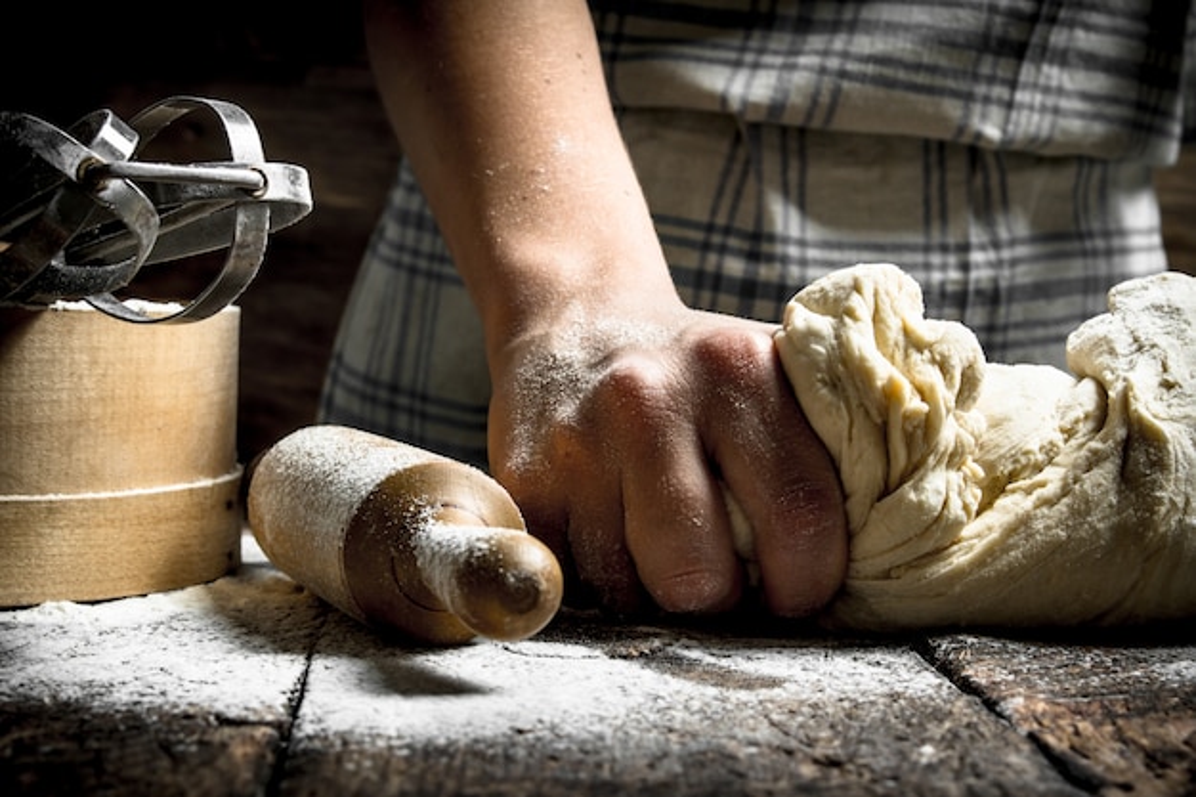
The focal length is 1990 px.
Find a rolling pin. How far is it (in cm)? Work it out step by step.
Pixel: (402, 536)
Opposite edges: (249, 467), (558, 604)
Size in pixels = √((558 - 249)² + (604 - 467)²) = 338 px
Actual size ≈ 9.0 cm
Distance = focal length × actual size / size in pixels = 1990 × 9.0 / 338 = 53.0 cm
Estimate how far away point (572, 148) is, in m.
0.62
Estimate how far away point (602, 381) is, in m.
0.56
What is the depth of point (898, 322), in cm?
55.6
